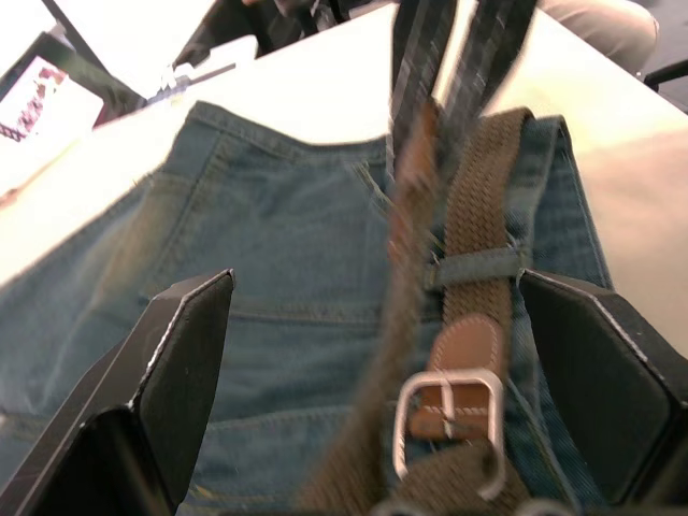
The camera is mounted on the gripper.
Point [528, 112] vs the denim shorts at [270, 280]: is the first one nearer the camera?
yes
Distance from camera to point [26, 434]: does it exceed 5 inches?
yes
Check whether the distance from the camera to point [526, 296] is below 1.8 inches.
no
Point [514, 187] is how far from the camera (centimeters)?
20.9 centimeters
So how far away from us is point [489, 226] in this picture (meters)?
0.191 meters
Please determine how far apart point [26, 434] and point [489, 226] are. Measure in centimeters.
28.1 centimeters
